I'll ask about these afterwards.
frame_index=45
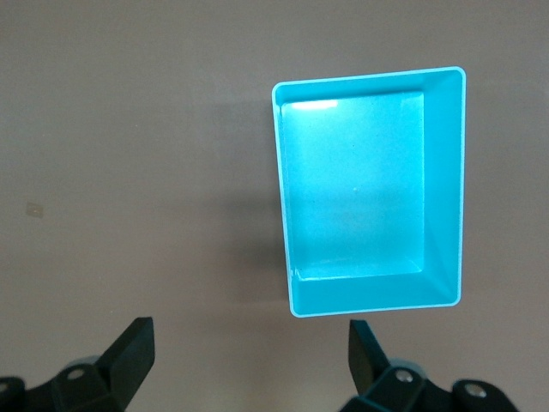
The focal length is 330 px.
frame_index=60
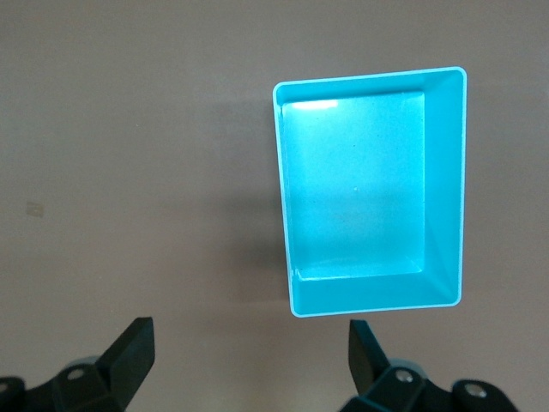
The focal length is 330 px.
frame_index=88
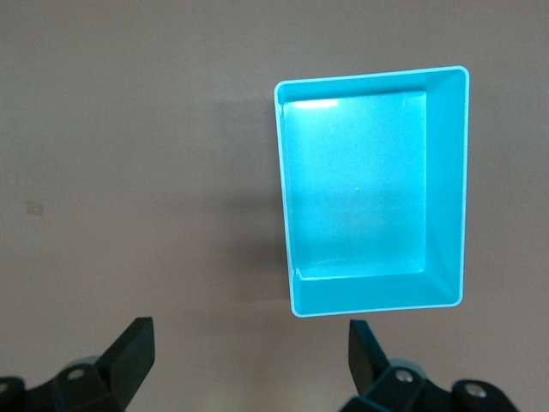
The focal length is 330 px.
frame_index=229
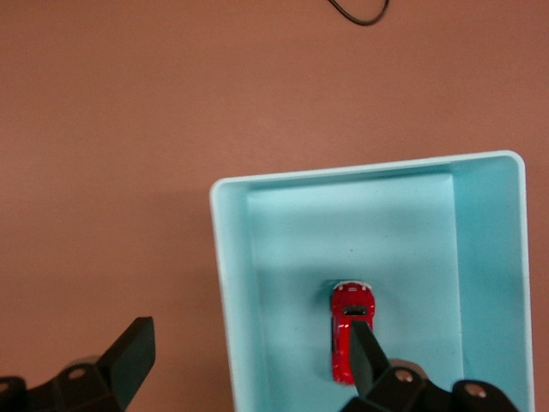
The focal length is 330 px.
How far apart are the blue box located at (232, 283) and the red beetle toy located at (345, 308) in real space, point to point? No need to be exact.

about 5 inches

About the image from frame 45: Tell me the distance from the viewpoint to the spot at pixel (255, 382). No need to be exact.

about 24 inches

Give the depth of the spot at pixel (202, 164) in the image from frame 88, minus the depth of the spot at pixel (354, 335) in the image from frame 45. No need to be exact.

15 inches

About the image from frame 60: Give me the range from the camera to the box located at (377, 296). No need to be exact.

about 20 inches

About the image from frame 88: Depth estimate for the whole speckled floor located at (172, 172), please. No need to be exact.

about 21 inches

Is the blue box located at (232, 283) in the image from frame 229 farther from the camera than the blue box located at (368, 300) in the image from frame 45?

no

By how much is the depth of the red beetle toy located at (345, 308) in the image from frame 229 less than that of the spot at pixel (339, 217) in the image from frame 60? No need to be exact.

9 inches

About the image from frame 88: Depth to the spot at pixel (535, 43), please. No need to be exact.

about 19 inches

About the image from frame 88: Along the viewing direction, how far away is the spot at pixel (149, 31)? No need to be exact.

about 19 inches

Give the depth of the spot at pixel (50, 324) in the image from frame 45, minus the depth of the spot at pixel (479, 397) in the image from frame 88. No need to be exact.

19 inches

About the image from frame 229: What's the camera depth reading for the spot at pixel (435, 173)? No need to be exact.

about 14 inches

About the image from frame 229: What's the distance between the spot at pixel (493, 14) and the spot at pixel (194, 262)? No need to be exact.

about 16 inches

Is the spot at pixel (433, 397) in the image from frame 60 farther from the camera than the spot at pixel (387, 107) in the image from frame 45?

no

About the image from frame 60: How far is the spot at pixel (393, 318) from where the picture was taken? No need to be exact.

about 23 inches

